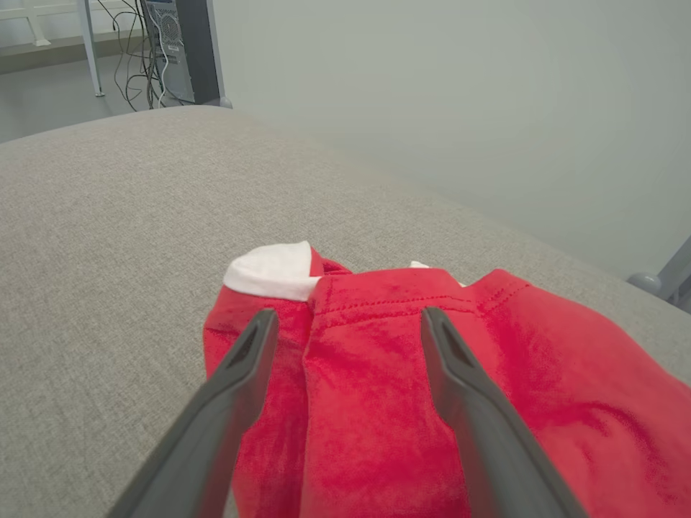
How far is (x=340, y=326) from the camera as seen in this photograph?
12.3cm

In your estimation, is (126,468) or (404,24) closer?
(126,468)

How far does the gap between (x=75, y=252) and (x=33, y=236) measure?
0.042m

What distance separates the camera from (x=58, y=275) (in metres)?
0.209

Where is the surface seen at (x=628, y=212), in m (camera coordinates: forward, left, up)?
(0.475, -0.381, 0.063)

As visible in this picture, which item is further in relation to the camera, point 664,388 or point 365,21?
point 365,21

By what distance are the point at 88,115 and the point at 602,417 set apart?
1799 millimetres

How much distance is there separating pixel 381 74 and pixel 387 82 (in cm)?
1.7

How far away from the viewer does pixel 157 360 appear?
0.167 metres

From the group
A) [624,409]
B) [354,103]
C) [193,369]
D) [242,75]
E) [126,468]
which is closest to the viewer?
[624,409]

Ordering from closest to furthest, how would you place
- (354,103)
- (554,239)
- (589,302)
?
(589,302), (554,239), (354,103)

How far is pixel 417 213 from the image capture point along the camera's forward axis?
30.9cm

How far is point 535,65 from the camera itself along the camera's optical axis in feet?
1.561

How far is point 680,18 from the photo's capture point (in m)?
0.371

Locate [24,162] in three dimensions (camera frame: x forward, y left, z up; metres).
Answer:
(0.329, 0.302, 0.091)

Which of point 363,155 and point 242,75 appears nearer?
point 363,155

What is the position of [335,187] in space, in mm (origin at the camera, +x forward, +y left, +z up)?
(328, 9, 65)

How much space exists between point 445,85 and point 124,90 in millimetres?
1639

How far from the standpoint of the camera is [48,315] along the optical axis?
0.186 metres

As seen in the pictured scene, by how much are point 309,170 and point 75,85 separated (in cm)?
190.2

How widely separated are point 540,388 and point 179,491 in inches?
4.53

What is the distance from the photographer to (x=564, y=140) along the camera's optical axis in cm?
49.1

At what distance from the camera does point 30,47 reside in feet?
5.751
